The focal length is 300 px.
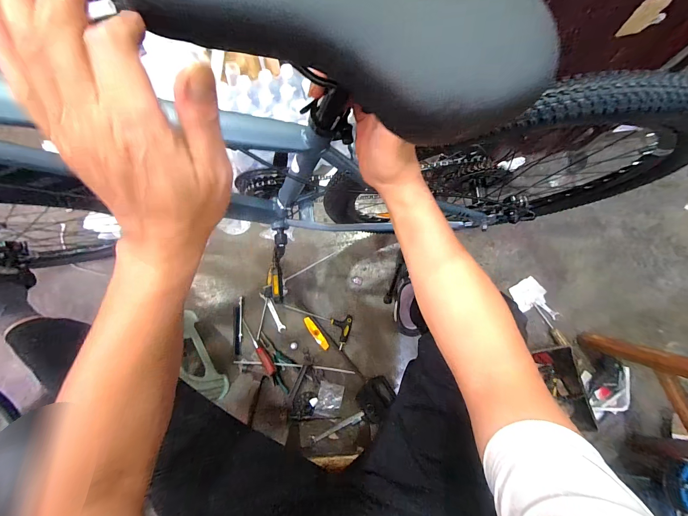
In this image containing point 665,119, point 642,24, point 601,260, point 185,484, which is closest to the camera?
point 665,119

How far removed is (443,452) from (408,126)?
15.25 inches

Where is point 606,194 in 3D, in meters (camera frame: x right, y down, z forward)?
(0.568, -0.138, 0.649)

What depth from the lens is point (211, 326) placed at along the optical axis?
899 millimetres

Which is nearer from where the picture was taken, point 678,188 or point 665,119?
point 665,119

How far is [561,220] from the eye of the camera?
95.8 centimetres

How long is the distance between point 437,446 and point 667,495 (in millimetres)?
777

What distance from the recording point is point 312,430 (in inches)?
31.93

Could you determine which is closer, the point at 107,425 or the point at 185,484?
the point at 107,425

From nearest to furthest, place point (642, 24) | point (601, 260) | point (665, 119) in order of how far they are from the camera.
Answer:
point (665, 119) < point (642, 24) < point (601, 260)

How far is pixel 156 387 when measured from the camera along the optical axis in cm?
25.6

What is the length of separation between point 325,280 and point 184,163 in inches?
30.29

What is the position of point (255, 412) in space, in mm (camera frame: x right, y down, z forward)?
(-238, 416, 809)

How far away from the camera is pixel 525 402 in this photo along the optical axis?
11.12 inches

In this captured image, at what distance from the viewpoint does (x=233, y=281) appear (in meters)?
0.94

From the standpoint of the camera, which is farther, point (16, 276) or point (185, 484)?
point (16, 276)

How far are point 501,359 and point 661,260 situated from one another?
106.8 cm

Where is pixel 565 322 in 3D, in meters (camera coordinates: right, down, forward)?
(0.674, 0.197, 0.911)

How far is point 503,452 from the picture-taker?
0.26m

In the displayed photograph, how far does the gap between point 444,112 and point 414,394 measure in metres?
0.39

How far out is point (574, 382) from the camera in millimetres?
783

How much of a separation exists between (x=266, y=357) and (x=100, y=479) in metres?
0.61

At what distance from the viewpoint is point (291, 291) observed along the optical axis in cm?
91.6
